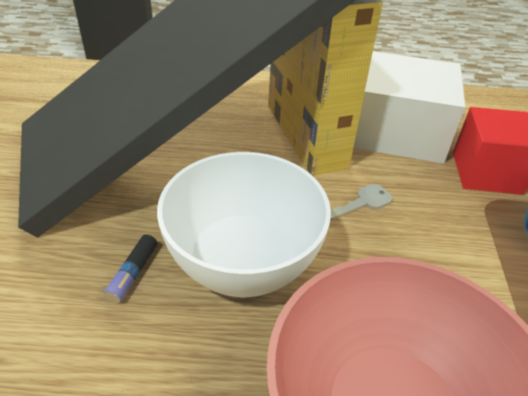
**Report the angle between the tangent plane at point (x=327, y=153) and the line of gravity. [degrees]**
Around 0°.

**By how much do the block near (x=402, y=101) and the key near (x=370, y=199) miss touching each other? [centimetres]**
Around 4.2 cm.

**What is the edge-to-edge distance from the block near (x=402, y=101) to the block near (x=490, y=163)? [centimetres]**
Around 0.6 cm.

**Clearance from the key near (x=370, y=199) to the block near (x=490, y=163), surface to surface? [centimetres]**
Around 5.5 cm.

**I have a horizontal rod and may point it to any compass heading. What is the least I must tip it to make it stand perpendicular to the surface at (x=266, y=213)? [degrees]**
Around 34°.

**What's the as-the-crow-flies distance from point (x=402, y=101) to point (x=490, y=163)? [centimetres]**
Around 7.2 cm.

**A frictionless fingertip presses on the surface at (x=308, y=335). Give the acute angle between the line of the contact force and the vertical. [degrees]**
Around 50°.

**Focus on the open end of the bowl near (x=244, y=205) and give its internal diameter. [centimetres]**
Around 8.8 cm.

